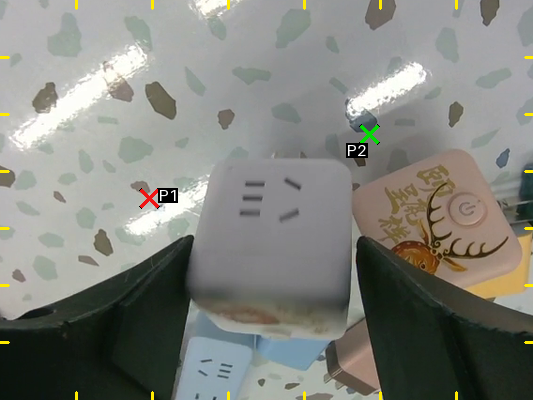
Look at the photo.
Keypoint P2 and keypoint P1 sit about 5.2 inches from each other.
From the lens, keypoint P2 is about 7.7 inches away.
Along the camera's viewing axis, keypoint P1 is 8.7 inches out.
